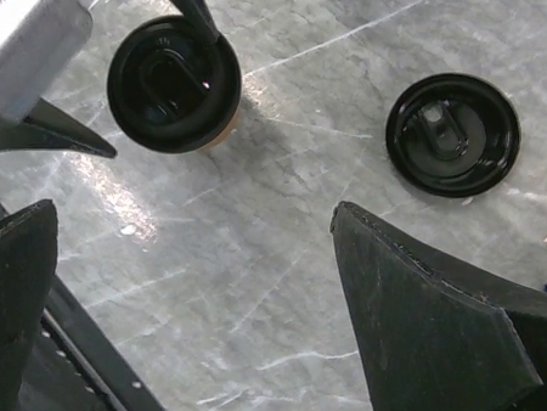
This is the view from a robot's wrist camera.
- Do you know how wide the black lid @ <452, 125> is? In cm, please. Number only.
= 8.9
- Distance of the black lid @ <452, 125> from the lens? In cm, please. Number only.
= 35.4
